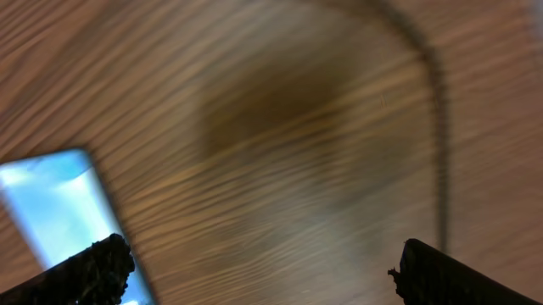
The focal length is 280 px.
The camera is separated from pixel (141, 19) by 171 mm.
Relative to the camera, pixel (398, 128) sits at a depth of 187 mm.
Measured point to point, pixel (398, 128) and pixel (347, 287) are 140 mm apart.
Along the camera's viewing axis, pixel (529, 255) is 215 mm out.
